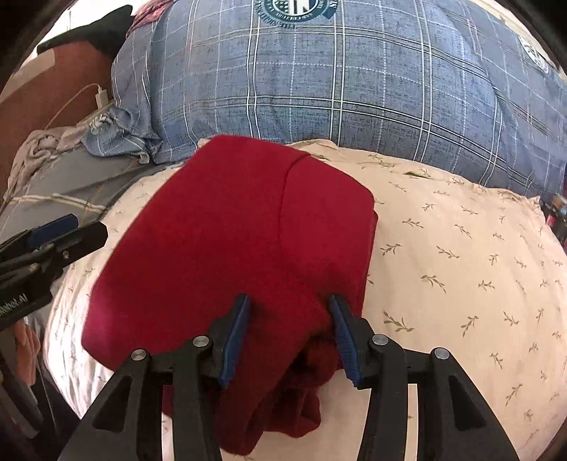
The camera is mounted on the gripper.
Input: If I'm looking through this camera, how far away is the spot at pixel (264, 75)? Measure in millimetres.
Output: 297 mm
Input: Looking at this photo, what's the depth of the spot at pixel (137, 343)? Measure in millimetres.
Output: 92 mm
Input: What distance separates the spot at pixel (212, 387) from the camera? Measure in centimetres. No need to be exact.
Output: 6 cm
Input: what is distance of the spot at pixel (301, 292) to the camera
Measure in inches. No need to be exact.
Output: 5 in
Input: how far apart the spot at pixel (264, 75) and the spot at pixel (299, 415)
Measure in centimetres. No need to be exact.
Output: 44 cm
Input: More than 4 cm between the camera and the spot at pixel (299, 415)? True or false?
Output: True
